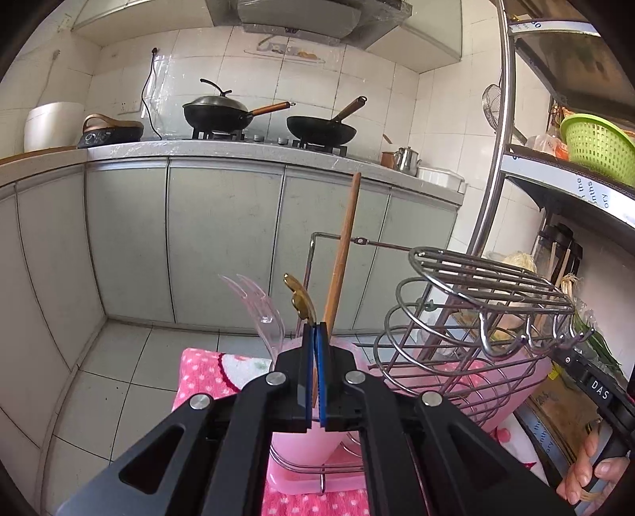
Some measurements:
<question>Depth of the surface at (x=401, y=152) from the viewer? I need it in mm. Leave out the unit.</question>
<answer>1036</answer>
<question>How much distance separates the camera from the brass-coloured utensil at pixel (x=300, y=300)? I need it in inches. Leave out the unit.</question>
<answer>4.8</answer>
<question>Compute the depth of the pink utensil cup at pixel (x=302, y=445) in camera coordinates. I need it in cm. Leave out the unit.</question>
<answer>13.7</answer>
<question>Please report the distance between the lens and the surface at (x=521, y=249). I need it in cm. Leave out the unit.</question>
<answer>63.2</answer>
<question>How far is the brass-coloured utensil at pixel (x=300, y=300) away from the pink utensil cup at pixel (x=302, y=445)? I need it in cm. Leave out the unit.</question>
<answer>10.7</answer>
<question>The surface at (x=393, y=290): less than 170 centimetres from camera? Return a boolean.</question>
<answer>True</answer>
